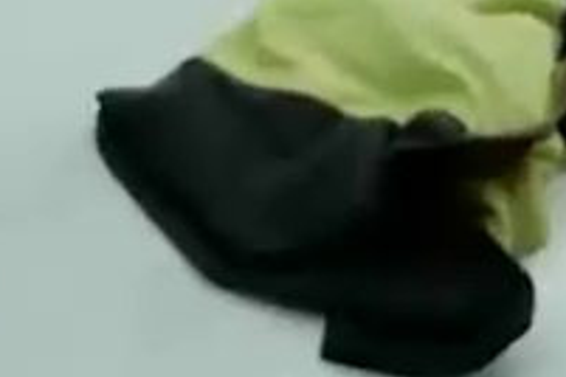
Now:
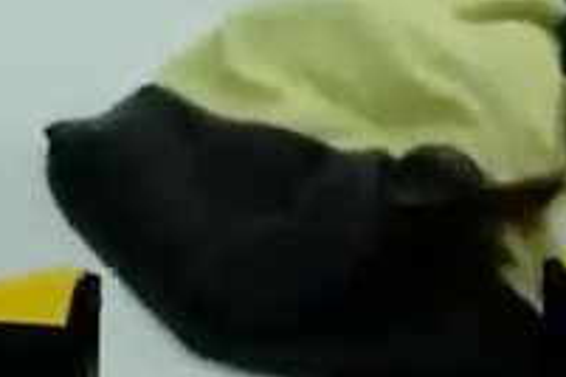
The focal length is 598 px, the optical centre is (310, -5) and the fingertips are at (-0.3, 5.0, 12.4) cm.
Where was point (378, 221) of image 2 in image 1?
[379, 177]
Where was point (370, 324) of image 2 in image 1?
[366, 262]
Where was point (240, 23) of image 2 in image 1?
[274, 9]
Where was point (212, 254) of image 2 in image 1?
[234, 202]
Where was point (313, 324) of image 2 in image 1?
[316, 262]
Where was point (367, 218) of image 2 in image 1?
[369, 174]
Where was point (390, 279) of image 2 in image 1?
[385, 224]
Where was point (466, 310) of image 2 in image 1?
[451, 253]
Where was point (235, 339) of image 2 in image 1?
[248, 272]
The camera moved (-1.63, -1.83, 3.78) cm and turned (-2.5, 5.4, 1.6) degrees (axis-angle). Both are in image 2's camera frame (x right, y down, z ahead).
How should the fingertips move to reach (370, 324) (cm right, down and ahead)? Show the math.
Same point in image 1: (366, 262)
Lens distortion: too large to triangulate
Depth ≈ 17.9 cm
Right of the camera ≈ 2.0 cm
Down from the camera ≈ 11.1 cm
From the fingertips = (right, down, depth) - fingertips = (2.0, 11.1, 17.9) - (-0.3, 5.0, 12.4) = (2.3, 6.1, 5.5) cm
Would the fingertips close on that exact spot? no
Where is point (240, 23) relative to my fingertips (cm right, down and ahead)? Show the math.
Same point in image 1: (274, 9)
Lens distortion: small
With the camera's turn undone = (274, 9) rotated by (2.5, -5.4, -1.6) degrees = (217, -15)
Parallax in y = -15 - 23 = -38 px
Pixels from centre = -15 - (-5) = -10 px
Depth = (focal length · move down - pixels from centre · move ahead) / parallax = (598 · (-1.83) - (-10) · 3.78) / (-38) = (-1094.34 - (-37.8)) / (-38) = -1056.54 / (-38) = 27.8 cm
Right of the camera = (x - centre x) · depth / focal length = (240 - 310) · 27.8 / 598 = -3.3 cm
Down from the camera = (y - centre y) · depth / focal length = (23 - (-5)) · 27.8 / 598 = 1.3 cm
From the fingertips = (right, down, depth) - fingertips = (-3.3, 1.3, 27.8) - (-0.3, 5.0, 12.4) = (-3.0, -3.7, 15.4) cm
Would the fingertips close on that exact spot? no
